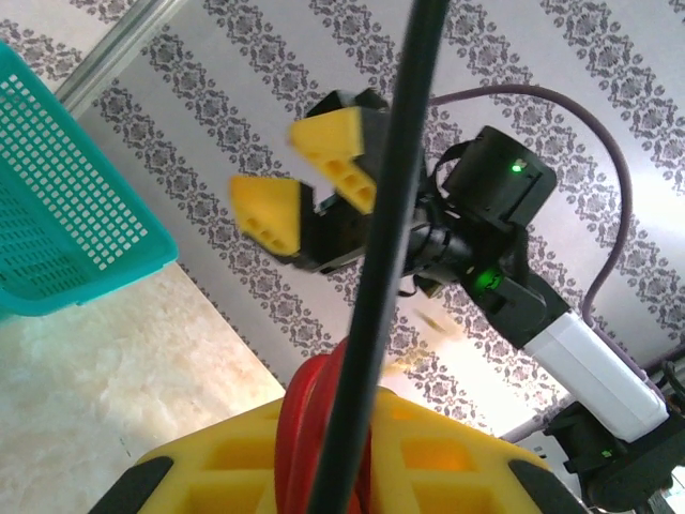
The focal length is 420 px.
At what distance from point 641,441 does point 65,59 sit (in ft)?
3.066

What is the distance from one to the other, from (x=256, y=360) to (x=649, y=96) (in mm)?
759

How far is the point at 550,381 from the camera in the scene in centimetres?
75.9

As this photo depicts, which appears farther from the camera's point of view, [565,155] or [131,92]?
[131,92]

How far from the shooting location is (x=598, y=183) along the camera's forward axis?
2.230ft

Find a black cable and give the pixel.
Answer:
(391,214)

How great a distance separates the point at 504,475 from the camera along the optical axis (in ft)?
0.196

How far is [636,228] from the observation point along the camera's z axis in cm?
68.7

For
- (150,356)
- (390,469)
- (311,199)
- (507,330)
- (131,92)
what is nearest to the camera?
(390,469)

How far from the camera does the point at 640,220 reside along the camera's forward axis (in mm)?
684

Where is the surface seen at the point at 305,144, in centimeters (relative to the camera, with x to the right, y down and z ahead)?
(-1.5, -6.0, 21.8)

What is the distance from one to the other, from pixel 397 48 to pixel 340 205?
0.490m

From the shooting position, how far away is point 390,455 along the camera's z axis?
6.5cm

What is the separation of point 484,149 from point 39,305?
0.356 metres

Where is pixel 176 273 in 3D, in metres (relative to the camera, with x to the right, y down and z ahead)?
(-0.265, 0.022, 0.700)

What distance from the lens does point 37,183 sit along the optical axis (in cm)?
52.2

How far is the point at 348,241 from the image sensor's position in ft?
0.933
